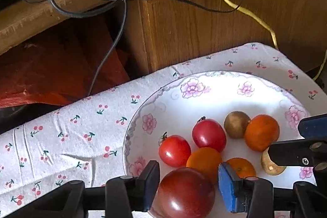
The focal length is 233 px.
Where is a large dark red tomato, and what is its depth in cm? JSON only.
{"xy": [186, 196], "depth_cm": 15.0}
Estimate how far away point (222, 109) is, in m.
0.253
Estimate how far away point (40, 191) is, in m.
0.195
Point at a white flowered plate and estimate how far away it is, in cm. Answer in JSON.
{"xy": [209, 80], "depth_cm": 25.7}
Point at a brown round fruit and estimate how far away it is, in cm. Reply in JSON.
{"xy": [236, 124], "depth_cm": 22.0}
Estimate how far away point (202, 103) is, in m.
0.256
